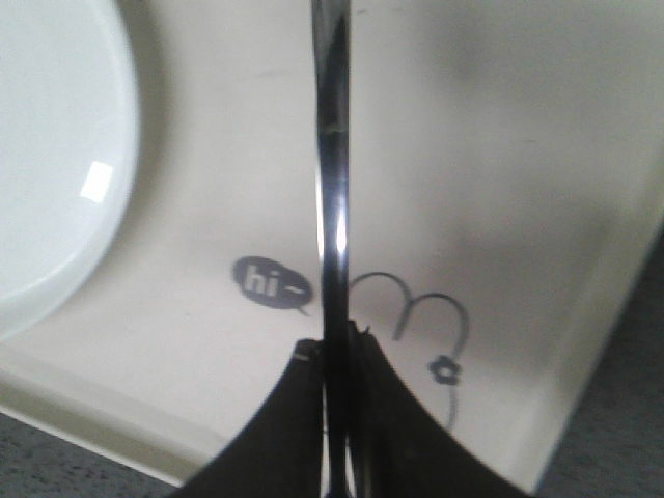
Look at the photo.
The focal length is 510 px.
Question: I'd like the distance from the camera to the surface at x=494, y=213.
Answer: The depth of the surface at x=494, y=213 is 18.3 cm.

Question: Could you estimate how far the surface at x=192, y=249 is from the camera?
Answer: The distance from the camera to the surface at x=192, y=249 is 19.4 cm.

Question: I need to know if the surface at x=593, y=340 is closer than 10 cm to the camera.
Answer: nope

